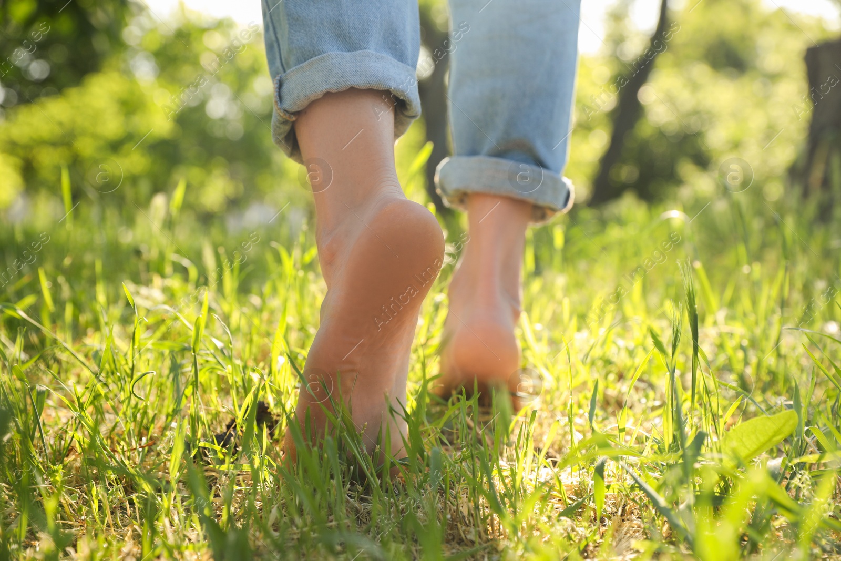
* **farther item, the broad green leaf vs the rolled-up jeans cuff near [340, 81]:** the rolled-up jeans cuff
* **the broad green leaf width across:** 2.5 cm
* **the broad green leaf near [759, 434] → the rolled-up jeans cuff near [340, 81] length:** 45.7 cm
